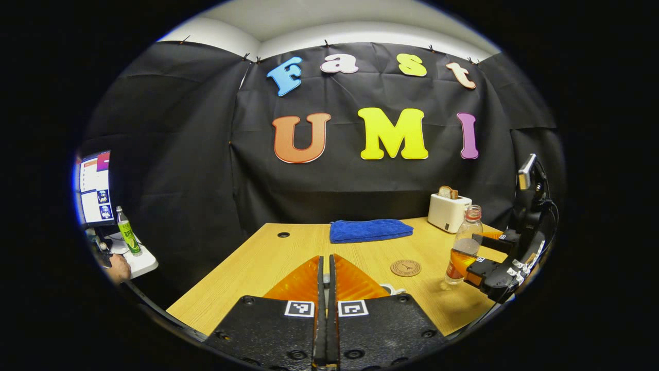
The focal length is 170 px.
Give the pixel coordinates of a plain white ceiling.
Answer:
[316, 12]

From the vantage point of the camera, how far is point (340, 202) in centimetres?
76.5

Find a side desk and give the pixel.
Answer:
[138,262]

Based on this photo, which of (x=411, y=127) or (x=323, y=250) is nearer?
(x=323, y=250)

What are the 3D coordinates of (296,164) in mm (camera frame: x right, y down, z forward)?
(-152, -132, 782)

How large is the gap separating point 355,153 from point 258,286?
2.290 ft

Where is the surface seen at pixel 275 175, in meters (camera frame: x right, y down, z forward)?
(-0.260, -0.068, 0.787)

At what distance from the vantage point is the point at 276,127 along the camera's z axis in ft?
2.616

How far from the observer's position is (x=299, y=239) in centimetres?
61.2

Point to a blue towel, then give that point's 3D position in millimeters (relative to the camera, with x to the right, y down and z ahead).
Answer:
(370, 230), at (171, 188, 614)

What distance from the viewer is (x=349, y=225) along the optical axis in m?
0.674

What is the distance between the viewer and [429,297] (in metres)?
0.235

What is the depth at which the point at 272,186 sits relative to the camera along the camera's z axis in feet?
2.620

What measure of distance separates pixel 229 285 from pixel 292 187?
1.888 feet

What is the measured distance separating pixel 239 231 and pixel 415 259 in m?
0.859

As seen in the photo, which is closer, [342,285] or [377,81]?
[342,285]

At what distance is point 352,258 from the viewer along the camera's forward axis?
1.519 ft

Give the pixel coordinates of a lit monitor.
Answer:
(93, 186)

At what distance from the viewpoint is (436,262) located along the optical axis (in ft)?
1.194

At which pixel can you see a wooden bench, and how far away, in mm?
(268, 257), 460 mm

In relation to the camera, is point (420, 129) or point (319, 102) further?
point (319, 102)

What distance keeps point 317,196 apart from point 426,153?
0.586 m
